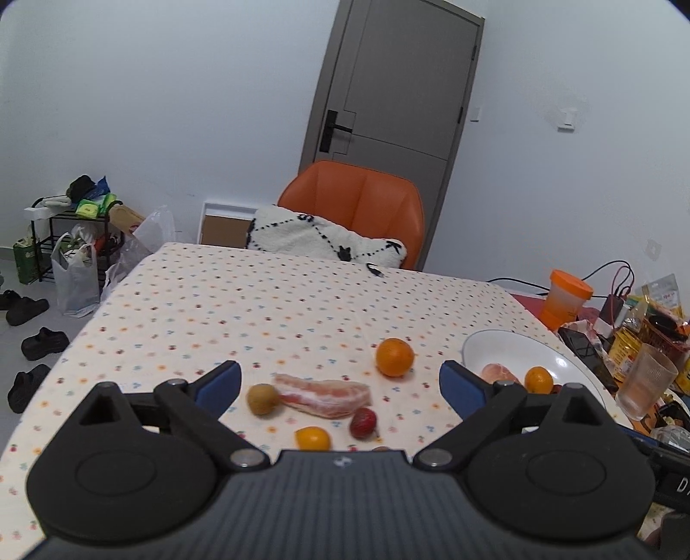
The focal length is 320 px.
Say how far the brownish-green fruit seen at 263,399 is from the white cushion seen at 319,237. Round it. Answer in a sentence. The direct distance between the brownish-green fruit seen at 263,399 and the white cushion works out to 28 in.
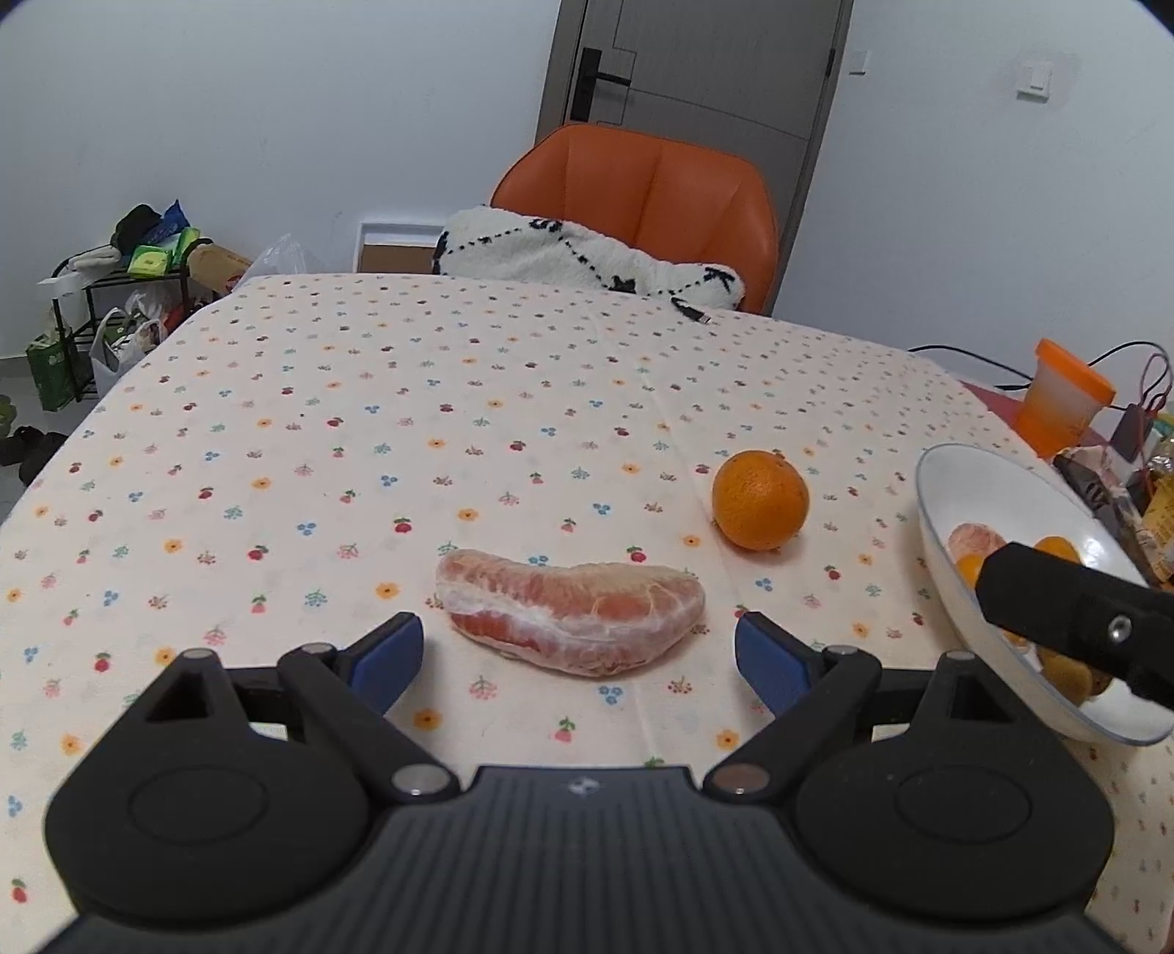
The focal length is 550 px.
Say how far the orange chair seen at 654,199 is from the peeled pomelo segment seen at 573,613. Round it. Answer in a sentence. The direct distance between the orange chair and the peeled pomelo segment works out to 34 in.
